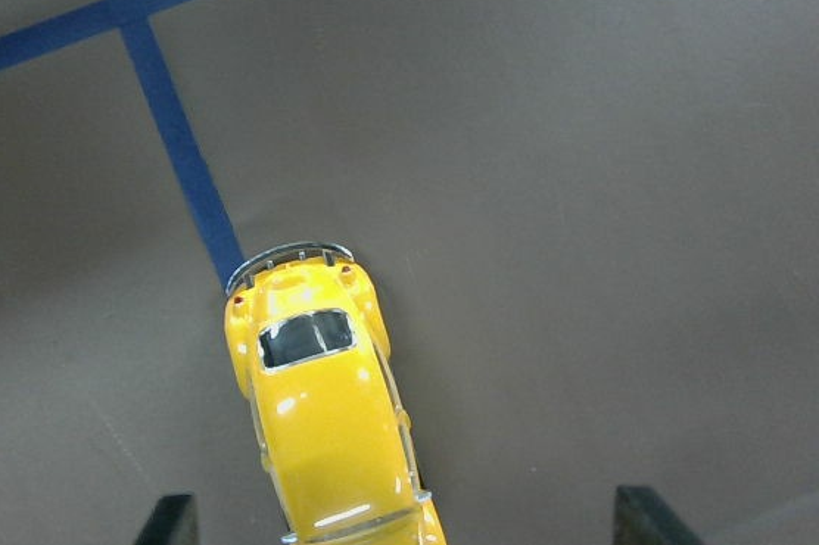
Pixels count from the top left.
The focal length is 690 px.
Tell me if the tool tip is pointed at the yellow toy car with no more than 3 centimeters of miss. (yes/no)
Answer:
no
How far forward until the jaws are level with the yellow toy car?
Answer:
3.2 centimeters
